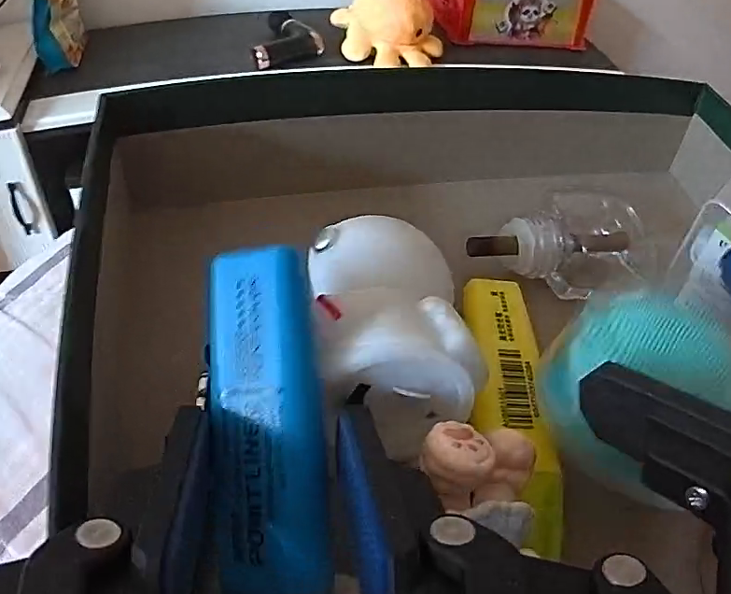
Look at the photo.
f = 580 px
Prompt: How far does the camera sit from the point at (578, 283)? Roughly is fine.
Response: The z-distance from the camera to the point at (578, 283) is 20 cm.

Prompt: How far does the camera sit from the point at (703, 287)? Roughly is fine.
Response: The z-distance from the camera to the point at (703, 287) is 18 cm.

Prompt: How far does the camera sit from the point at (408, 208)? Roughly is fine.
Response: The z-distance from the camera to the point at (408, 208) is 23 cm.

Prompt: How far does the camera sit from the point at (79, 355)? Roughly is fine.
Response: The z-distance from the camera to the point at (79, 355) is 12 cm.

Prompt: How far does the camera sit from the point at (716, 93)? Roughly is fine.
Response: The z-distance from the camera to the point at (716, 93) is 24 cm.

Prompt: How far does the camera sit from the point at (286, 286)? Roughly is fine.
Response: The z-distance from the camera to the point at (286, 286) is 12 cm.

